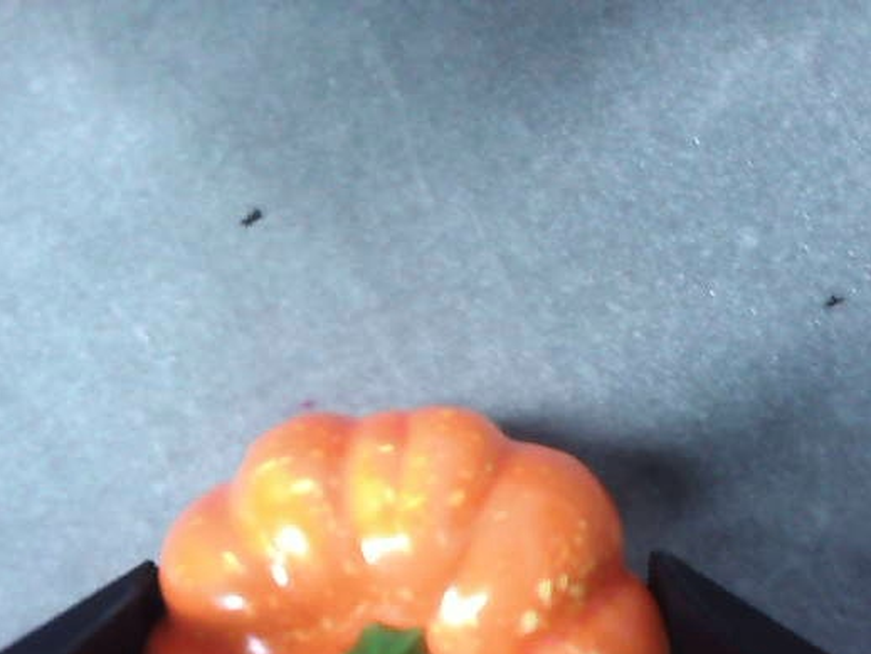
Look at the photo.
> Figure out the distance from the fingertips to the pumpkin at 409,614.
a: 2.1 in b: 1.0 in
b: 1.0 in
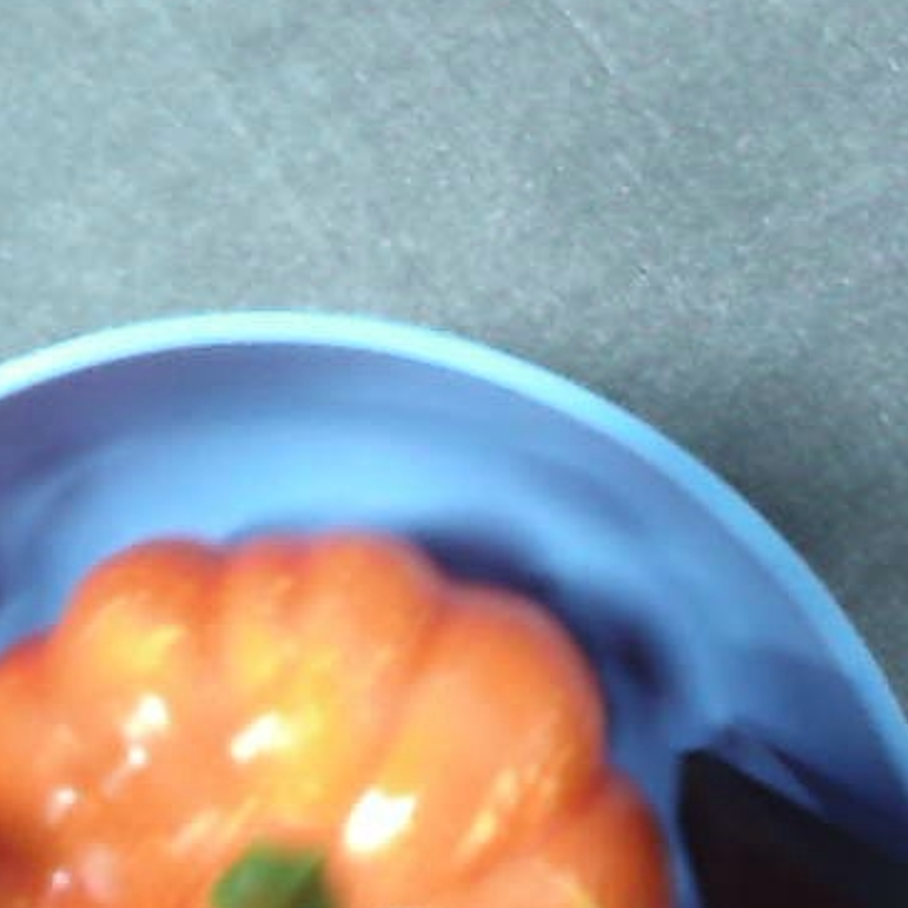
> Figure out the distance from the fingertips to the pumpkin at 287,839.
0.6 in
